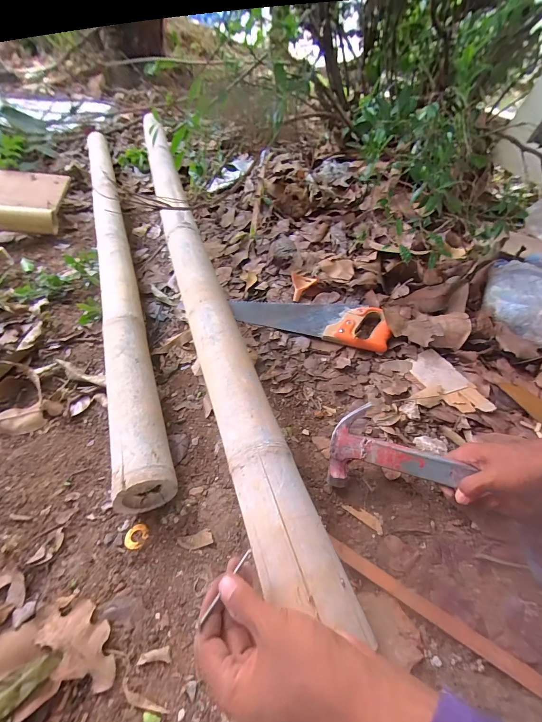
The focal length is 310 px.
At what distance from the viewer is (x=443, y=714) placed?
0.600 ft

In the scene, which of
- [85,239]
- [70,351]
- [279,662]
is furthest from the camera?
[85,239]

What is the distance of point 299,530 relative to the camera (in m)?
0.316

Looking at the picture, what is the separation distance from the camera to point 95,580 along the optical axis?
39.2cm

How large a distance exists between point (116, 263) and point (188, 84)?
6.294ft

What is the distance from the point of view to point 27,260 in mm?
911

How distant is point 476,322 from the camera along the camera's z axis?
587 mm

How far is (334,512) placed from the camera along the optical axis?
1.437ft

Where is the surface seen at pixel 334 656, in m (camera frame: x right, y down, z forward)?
(0.042, 0.198, 0.206)

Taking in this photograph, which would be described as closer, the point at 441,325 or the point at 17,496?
the point at 17,496

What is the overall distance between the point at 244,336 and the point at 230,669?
51.9 cm

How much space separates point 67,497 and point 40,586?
0.361 ft

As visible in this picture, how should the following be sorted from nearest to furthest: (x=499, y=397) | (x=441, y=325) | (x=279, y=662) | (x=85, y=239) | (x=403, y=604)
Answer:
(x=279, y=662)
(x=403, y=604)
(x=499, y=397)
(x=441, y=325)
(x=85, y=239)

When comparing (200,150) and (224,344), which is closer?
(224,344)

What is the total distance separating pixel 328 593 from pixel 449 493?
0.221 metres

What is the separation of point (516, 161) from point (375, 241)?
501 mm

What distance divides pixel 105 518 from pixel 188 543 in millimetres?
133

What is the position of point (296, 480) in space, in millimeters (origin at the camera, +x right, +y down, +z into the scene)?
(30, 140, 362)

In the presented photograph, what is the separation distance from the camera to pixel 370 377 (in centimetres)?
57.6

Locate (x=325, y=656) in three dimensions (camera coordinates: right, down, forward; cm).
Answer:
(3.6, 19.8, 20.6)

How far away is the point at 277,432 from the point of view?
39.8 cm

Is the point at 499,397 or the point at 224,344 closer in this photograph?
the point at 224,344

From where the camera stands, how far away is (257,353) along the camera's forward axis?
62.8 cm
